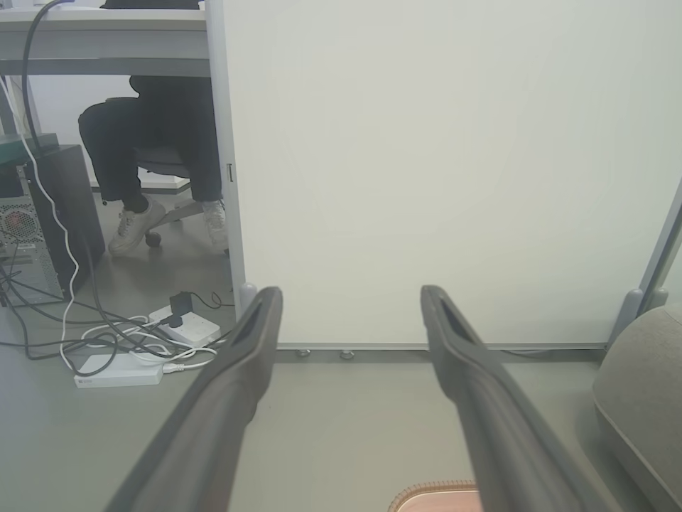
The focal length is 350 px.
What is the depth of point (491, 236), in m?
0.77
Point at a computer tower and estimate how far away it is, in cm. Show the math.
Position in the image: (18, 232)
Edge pixels: (17, 161), (58, 301)
Apparent size = sqrt((58 - 17)^2 + (301 - 161)^2) = 146 px
Actual size: about 45.0 cm
Distance = focal length * actual size / apparent size = 350 * 45.0 / 146 = 107.9 cm
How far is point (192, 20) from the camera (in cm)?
58.3
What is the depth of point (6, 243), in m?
1.01
